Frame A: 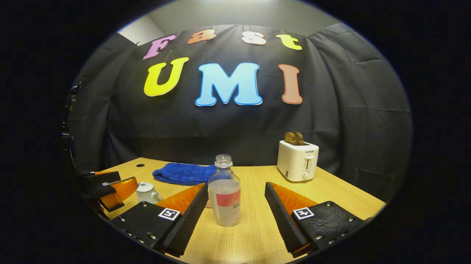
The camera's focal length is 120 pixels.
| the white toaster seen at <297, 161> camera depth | 34.9cm. |
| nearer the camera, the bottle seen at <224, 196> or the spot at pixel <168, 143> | The bottle seen at <224, 196>. |
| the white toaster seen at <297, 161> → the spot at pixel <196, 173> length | 37.9cm. |
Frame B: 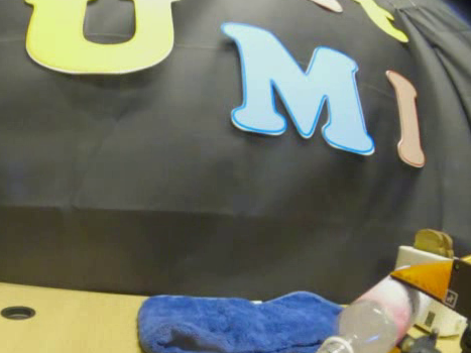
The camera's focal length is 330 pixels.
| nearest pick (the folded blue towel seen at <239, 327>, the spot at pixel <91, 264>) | The folded blue towel seen at <239, 327>. |
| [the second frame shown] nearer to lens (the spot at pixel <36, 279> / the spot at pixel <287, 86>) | The spot at pixel <36, 279>. |
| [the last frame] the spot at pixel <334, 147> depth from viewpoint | 75.4cm. |
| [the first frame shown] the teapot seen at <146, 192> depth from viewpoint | 19.7cm. |
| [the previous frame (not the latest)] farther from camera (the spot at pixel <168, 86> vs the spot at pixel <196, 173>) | The spot at pixel <168, 86>. |
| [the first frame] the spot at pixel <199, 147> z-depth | 60.6cm. |
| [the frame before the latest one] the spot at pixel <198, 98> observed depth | 58.5cm. |
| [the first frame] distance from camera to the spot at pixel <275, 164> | 60.2cm. |
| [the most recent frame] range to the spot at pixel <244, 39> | 72.3cm. |
